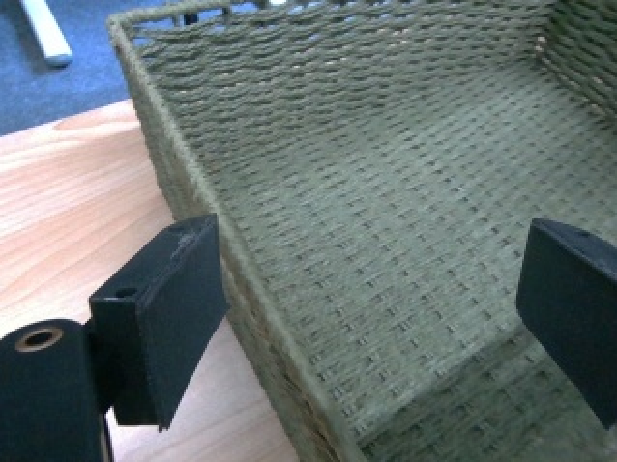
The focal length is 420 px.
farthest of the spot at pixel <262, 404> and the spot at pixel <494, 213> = spot at pixel <494, 213>
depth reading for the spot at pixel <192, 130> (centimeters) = 27.0
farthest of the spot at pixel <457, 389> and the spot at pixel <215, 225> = spot at pixel <457, 389>
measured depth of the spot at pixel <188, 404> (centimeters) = 21.9
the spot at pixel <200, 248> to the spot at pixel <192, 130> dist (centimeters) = 20.0
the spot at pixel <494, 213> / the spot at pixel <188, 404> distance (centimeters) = 23.7
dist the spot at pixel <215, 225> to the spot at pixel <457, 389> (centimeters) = 18.9
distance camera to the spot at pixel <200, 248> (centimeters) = 8.9
